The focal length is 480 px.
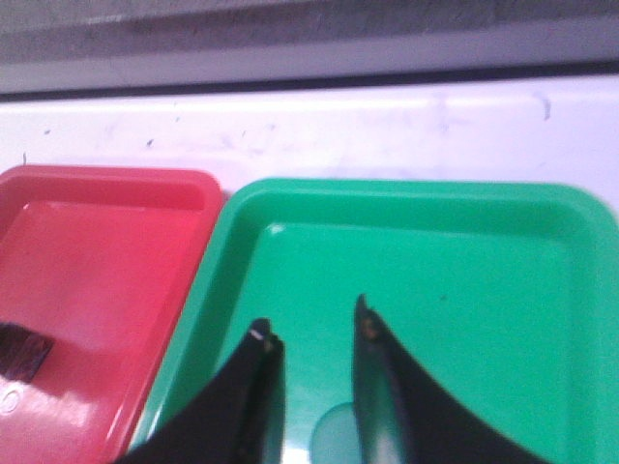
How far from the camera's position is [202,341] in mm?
313

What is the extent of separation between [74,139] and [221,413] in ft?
1.625

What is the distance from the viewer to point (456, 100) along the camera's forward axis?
385 millimetres

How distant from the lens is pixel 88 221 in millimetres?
430

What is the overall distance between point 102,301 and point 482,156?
312mm

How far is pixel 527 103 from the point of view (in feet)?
1.193

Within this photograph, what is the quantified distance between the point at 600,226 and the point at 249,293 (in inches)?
8.87

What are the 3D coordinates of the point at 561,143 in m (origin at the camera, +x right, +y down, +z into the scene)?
(0.180, -0.055, 0.339)

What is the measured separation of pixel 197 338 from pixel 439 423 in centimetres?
26.0

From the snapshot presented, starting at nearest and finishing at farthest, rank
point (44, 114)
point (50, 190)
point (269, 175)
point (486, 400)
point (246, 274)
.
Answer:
point (486, 400) < point (246, 274) < point (269, 175) < point (50, 190) < point (44, 114)

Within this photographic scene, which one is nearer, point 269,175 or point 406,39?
point 406,39

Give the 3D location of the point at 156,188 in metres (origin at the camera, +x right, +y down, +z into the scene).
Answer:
(-0.124, -0.027, 0.394)

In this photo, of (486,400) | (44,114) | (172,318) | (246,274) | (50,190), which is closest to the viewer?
(486,400)

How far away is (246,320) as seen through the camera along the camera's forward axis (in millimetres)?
333

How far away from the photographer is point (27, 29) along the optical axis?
44.4 centimetres

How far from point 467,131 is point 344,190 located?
0.371 ft

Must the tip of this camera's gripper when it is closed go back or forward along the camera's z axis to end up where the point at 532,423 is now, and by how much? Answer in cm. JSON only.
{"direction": "forward", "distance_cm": 14.1}

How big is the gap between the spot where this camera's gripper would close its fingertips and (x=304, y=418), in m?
0.194

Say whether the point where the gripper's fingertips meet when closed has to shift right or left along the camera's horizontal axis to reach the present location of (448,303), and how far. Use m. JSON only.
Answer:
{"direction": "right", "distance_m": 0.087}

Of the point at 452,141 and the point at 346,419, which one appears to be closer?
the point at 346,419

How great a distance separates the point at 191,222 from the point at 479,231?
0.223 metres

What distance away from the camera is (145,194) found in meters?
0.404

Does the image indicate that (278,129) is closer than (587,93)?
No

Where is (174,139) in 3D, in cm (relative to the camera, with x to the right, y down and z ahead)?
(-12.6, -7.8, 45.8)

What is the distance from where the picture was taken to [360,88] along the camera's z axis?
42.2 centimetres

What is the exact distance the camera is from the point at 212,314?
1.055 feet

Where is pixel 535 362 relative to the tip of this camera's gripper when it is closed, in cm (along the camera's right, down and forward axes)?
(12.7, 4.8, 15.5)
